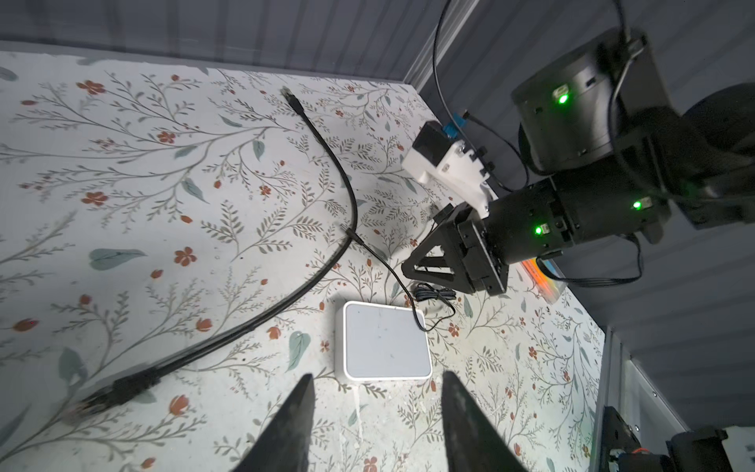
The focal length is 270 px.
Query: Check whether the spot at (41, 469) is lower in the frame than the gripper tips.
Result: Yes
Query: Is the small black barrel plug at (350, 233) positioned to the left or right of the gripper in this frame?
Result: Left
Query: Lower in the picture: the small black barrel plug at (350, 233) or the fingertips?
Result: The fingertips
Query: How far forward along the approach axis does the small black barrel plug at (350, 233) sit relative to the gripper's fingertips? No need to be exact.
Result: 0.24 m
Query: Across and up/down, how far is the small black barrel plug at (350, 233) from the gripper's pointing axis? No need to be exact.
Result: 0.03 m left and 0.06 m down
